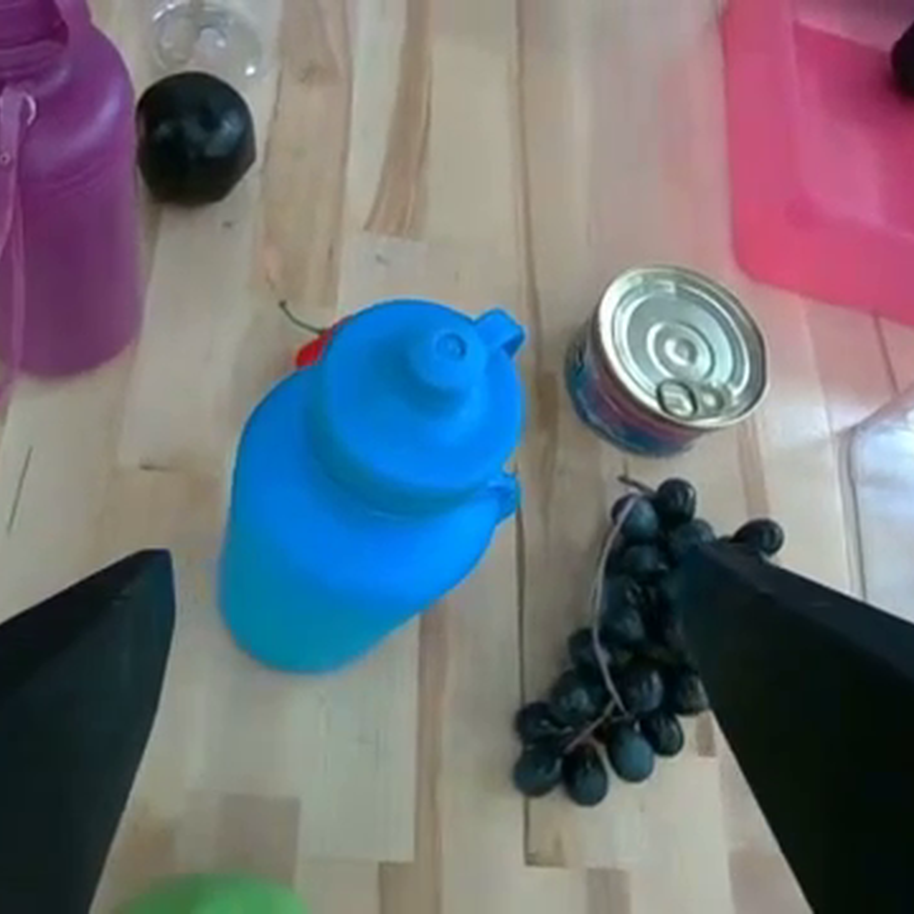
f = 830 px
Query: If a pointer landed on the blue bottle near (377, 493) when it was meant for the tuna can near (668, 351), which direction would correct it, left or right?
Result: right
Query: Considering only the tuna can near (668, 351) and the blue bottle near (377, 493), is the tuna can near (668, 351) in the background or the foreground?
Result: the background
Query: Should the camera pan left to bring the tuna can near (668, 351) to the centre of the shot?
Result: no
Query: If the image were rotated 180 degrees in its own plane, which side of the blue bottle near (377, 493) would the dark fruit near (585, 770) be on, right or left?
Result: left
